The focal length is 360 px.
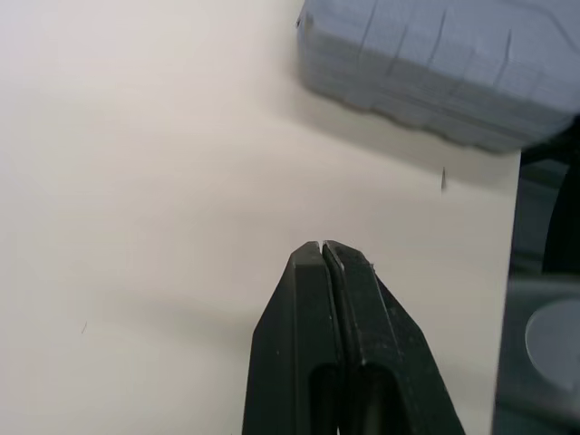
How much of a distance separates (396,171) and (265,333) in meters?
0.12

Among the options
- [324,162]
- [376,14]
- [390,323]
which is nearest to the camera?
[390,323]

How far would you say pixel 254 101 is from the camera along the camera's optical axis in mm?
164

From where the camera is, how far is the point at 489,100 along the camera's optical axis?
141 mm

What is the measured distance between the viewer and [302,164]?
160 mm

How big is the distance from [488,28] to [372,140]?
0.202 ft

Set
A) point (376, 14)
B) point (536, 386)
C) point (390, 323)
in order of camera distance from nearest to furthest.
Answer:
point (390, 323) < point (376, 14) < point (536, 386)

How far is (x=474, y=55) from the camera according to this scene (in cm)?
13.4

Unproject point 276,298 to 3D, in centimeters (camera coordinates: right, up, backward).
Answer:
(-0.3, -1.6, -7.3)

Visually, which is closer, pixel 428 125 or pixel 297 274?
pixel 297 274

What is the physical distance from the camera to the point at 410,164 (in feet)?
0.55

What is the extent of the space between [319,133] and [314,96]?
1.9 centimetres

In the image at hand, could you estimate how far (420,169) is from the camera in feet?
0.55

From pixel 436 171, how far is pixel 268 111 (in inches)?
3.30

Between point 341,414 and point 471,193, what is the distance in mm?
140

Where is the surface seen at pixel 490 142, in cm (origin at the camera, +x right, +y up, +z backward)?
(9.3, 3.5, -16.5)

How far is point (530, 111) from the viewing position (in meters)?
0.14

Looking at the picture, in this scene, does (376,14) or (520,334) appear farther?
(520,334)

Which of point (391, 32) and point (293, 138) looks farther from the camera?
point (293, 138)

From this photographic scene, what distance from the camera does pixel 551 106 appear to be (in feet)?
0.45

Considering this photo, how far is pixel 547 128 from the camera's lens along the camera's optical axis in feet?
0.48

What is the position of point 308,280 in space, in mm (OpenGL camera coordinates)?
(4, -12, -72)

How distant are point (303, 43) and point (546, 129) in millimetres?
108
